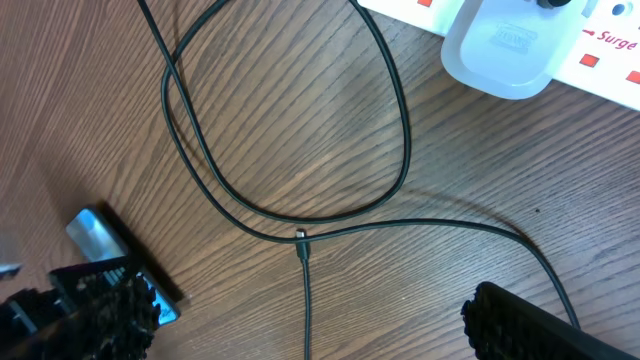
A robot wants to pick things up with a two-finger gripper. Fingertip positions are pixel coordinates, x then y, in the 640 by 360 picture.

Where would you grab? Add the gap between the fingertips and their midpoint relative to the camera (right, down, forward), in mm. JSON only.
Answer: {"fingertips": [[234, 211], [245, 187]], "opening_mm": 29, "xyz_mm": [-67, 19, 281]}

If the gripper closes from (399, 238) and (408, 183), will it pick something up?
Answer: Yes

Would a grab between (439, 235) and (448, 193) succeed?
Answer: Yes

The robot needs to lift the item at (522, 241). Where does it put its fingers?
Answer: [[429, 228], [434, 197]]

